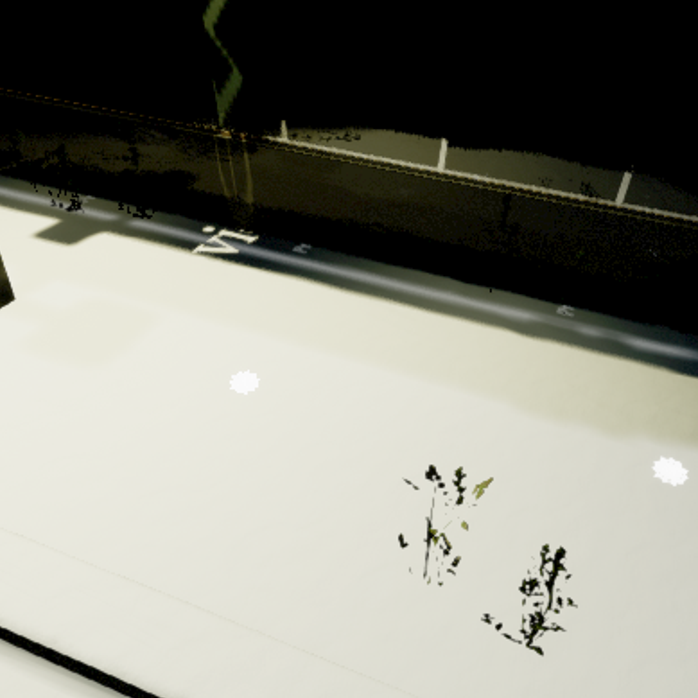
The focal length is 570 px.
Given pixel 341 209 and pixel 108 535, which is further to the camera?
pixel 341 209

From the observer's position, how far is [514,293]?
5.17m

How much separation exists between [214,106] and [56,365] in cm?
283

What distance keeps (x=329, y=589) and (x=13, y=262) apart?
4.15m

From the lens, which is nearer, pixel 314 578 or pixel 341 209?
pixel 314 578

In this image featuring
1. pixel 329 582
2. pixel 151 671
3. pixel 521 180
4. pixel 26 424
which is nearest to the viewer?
pixel 151 671

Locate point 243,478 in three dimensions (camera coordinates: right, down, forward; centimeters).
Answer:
(-60, 74, 336)

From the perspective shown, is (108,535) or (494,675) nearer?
(494,675)

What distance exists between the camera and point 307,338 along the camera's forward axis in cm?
447

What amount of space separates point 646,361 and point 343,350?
239 cm

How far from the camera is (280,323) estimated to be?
4.60m

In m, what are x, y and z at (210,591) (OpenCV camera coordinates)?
(-0.65, 1.15, 2.80)

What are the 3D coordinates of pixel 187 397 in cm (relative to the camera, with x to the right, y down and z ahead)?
(-106, 32, 389)

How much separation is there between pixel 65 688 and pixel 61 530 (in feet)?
2.40

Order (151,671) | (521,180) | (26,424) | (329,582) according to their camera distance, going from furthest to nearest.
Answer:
(521,180) → (26,424) → (329,582) → (151,671)

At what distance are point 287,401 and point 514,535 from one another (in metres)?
1.67

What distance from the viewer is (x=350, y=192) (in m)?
5.25

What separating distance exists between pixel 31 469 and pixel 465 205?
373cm

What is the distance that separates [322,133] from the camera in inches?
204

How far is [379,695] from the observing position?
2.42m

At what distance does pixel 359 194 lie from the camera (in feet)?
17.1

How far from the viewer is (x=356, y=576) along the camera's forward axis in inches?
114

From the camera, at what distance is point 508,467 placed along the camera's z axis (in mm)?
3485
